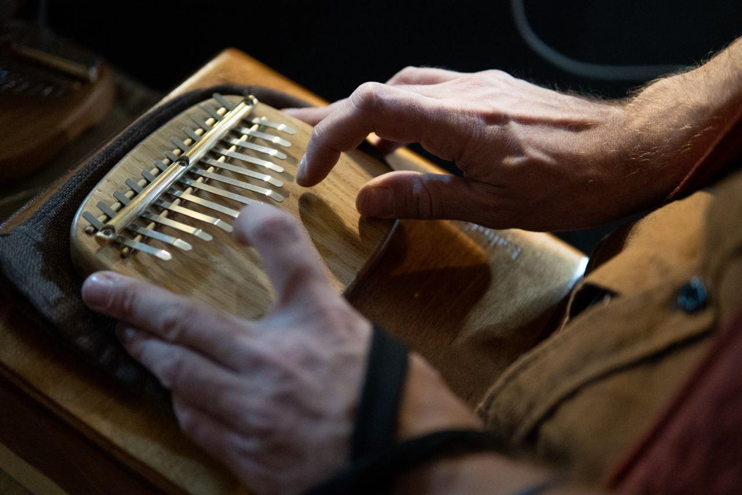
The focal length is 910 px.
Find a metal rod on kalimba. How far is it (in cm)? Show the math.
Pixel: (174, 172)
Edge pixels: (102, 237), (254, 98)
Size in the image = sqrt((254 - 102)^2 + (237 - 98)^2) = 206 px
Actual size: about 10.6 cm
Depth = focal length * actual size / size in the image = 910 * 10.6 / 206 = 46.8 cm
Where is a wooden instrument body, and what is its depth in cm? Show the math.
Pixel: (222, 253)
Edge pixels: (71, 231), (392, 222)
Size in the image = sqrt((392 - 71)^2 + (231 - 222)^2) = 321 px
Actual size: about 16.3 cm
Depth = focal length * actual size / size in the image = 910 * 16.3 / 321 = 46.2 cm
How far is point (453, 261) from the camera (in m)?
0.516
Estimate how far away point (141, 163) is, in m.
0.473
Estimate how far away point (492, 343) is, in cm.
48.6
